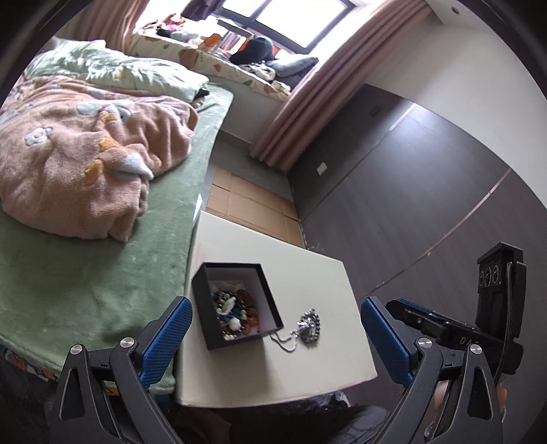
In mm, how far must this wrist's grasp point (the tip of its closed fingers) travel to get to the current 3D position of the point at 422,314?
136

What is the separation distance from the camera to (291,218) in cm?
154.9

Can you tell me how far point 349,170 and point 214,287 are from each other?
1.221m

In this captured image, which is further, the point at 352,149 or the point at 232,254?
the point at 352,149

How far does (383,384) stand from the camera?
0.620 metres

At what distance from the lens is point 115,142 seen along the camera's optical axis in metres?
0.261

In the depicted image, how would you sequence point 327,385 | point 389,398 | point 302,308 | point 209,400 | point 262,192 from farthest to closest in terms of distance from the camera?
point 262,192 > point 389,398 > point 302,308 > point 327,385 > point 209,400

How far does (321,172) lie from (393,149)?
0.625 m

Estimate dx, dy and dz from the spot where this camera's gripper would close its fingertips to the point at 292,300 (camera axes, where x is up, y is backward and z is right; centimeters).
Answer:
(-9.6, -29.0, 3.5)

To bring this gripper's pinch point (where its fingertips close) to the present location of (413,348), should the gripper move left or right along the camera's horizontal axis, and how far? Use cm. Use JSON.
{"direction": "right", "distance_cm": 5.7}

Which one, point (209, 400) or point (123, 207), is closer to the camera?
point (209, 400)

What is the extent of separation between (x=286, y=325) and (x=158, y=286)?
9.29 inches

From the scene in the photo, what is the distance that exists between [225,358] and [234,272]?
140mm

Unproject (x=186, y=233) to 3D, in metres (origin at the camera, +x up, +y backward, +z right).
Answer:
(0.008, -0.369, -0.166)

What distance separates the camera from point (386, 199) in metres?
0.951

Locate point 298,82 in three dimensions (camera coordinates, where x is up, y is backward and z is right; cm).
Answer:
(136.9, -148.6, 20.8)

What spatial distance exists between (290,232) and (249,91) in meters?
1.190

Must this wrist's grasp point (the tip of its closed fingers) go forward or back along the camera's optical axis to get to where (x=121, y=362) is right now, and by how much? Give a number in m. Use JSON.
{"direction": "back", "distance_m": 0.079}

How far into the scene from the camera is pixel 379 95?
116.6 centimetres

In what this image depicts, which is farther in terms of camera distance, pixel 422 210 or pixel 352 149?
pixel 352 149

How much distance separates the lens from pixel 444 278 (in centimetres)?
59.0

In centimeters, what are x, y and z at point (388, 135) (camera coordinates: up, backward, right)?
(61.9, -103.2, 68.4)

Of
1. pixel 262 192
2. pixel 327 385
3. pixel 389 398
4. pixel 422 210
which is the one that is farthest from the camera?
pixel 262 192

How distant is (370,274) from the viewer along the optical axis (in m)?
0.905

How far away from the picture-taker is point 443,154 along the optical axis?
0.693 metres

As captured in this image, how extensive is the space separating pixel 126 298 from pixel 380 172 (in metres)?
1.208

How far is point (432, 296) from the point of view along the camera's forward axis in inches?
24.12
